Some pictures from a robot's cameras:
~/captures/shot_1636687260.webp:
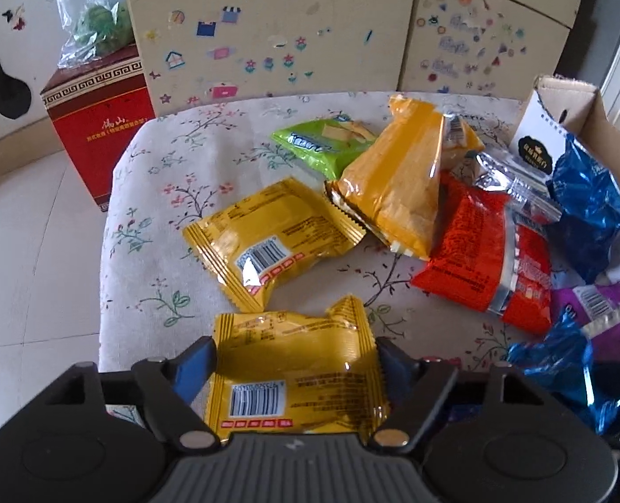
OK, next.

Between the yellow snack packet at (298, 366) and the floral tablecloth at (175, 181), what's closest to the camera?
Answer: The yellow snack packet.
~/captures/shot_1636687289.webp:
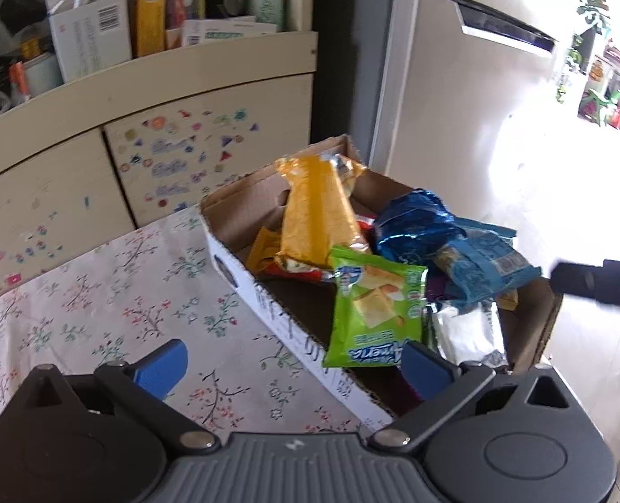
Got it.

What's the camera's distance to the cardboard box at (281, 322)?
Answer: About 24.6 centimetres.
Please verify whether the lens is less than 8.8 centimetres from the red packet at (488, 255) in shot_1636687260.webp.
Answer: No.
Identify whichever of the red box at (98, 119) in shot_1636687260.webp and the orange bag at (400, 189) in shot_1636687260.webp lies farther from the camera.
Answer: The red box.
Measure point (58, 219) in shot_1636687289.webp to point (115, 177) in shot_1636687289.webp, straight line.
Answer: About 8.7 centimetres.
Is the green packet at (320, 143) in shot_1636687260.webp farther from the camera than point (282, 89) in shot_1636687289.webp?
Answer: No.
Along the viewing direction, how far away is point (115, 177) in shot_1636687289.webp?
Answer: About 32.2 centimetres.
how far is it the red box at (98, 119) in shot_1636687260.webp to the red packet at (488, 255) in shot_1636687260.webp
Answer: About 55.1 centimetres.
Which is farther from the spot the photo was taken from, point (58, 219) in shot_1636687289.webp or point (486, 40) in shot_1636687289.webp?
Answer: Point (486, 40) in shot_1636687289.webp.
